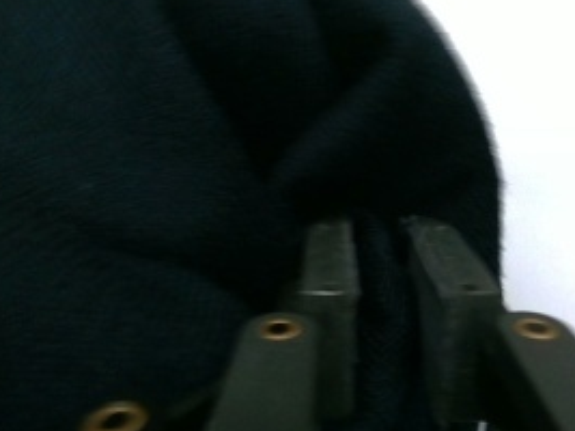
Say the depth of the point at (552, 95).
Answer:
approx. 20.8cm
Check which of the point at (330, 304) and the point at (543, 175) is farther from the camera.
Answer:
the point at (543, 175)
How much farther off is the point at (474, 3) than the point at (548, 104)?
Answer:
approx. 3.7cm
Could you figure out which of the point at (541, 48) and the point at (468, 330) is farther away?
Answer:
the point at (541, 48)
